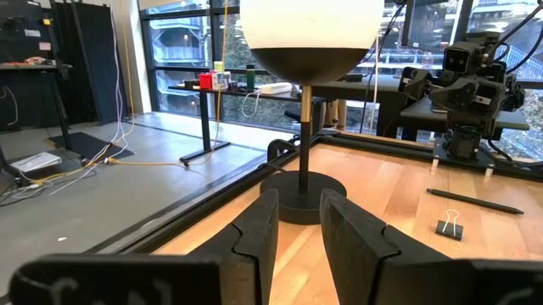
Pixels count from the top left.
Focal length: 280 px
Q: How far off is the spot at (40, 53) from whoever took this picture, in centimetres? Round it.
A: I'd estimate 219 centimetres.
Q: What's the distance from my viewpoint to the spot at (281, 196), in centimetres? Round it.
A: Around 45 centimetres.
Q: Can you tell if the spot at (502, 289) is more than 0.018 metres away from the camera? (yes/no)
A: Yes
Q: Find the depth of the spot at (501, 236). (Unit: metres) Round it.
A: Approximately 0.40 metres.
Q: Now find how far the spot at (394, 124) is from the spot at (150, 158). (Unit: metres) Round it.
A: Estimated: 2.54 metres.
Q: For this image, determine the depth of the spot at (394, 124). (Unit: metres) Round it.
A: I'd say 1.02 metres.
